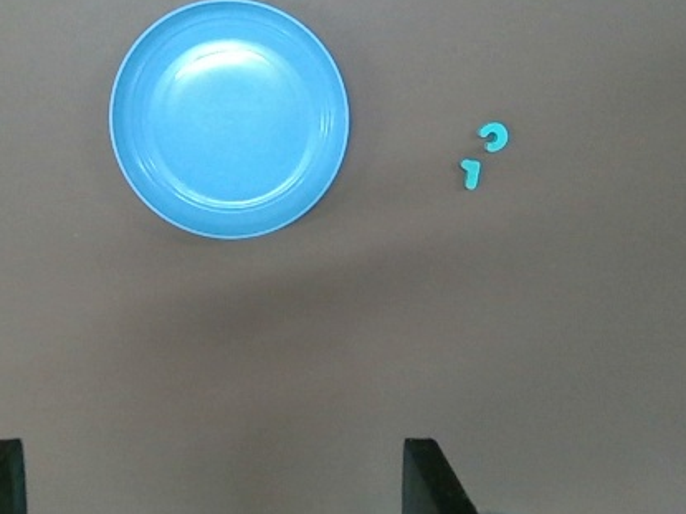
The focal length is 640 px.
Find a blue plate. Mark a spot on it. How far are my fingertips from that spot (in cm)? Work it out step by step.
Where the fingertips would meet: at (216, 452), depth ≈ 16.4 cm
Blue plate: at (232, 118), depth ≈ 54.6 cm
Ahead = object depth - fingertip depth = 54.6 - 16.4 = 38.2 cm
Right of the fingertips ≈ -1.0 cm
Down from the fingertips ≈ -14.1 cm
Total distance = √(ahead² + right² + down²) = √(38.2² + (-1.0)² + (-14.1)²) = 40.7 cm
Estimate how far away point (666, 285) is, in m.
0.58
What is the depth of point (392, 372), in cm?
60.2
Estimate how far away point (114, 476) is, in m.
0.63
